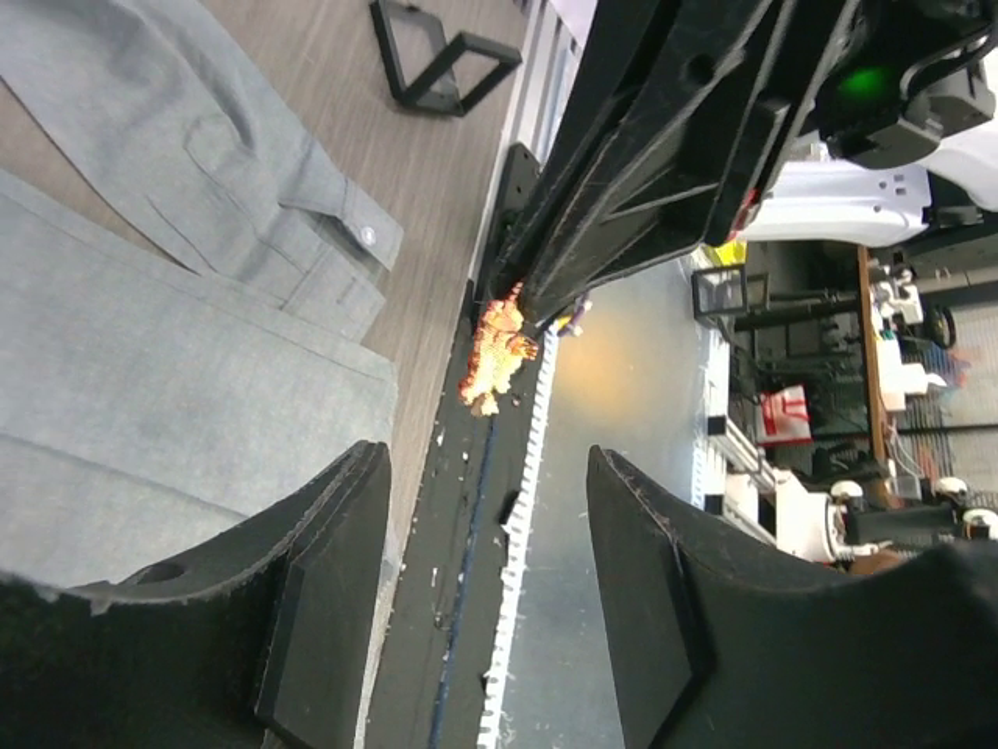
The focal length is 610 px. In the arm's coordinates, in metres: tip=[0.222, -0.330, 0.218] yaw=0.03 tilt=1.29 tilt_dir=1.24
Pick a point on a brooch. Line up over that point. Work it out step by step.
Brooch: at (499, 351)
Going straight down, the gripper lands at: (140, 486)
Gap right in the picture ≈ 0.016 m
Gap up in the picture ≈ 0.031 m
Picture right, in the arm's axes = (cos(yaw), sin(yaw)) = (cos(0.03), sin(0.03)) = (1.000, 0.030)
Picture up, in the arm's axes = (-sin(yaw), cos(yaw)) = (-0.030, 1.000)
Move = gap right · picture right + gap up · picture up = 0.016 · (1.000, 0.030) + 0.031 · (-0.030, 1.000) = (0.015, 0.031) m
Goal = tip + move = (0.222, -0.330) + (0.015, 0.031) = (0.237, -0.299) m
Length of the move = √(0.015² + 0.031²) = 0.034 m
Lined up before the move (within 0.02 m)? 0.034 ≥ 0.02, so no
